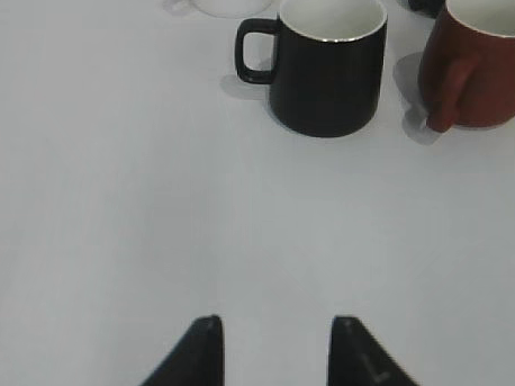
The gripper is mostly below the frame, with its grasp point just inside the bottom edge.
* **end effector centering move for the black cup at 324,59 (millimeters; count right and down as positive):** [+39, -34]
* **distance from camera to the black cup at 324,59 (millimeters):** 386
